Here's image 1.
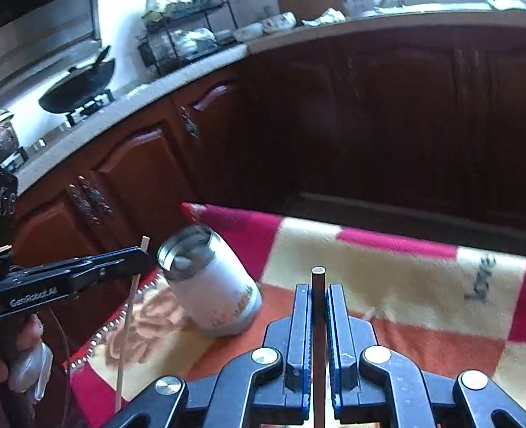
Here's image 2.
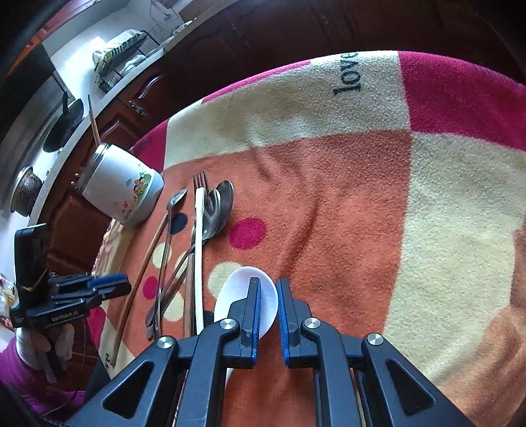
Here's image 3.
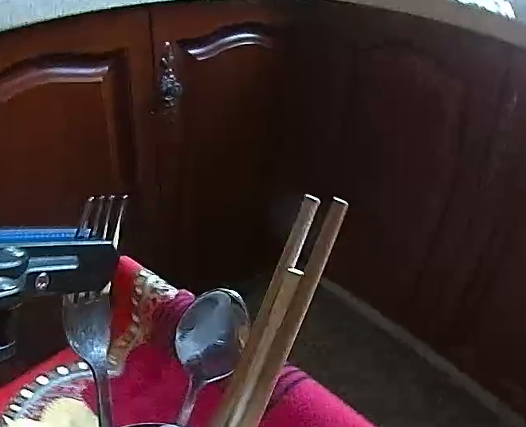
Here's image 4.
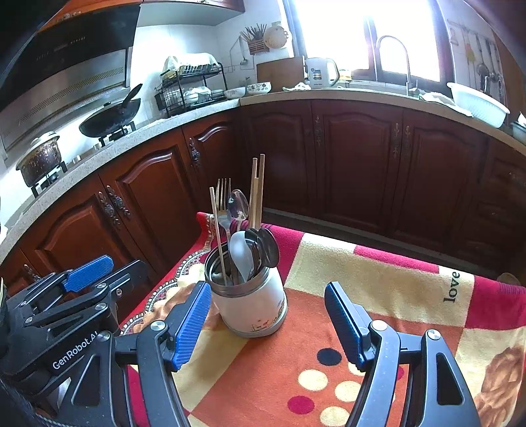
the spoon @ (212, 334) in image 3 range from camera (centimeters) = 18.3
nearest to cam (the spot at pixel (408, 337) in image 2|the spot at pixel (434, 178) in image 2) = spot at pixel (408, 337) in image 2
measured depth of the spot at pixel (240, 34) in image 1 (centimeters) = 135.9
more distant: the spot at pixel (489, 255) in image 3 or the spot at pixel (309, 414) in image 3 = spot at pixel (489, 255) in image 3
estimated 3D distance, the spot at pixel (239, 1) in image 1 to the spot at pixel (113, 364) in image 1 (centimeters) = 192.0
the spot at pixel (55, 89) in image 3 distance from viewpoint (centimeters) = 68.3
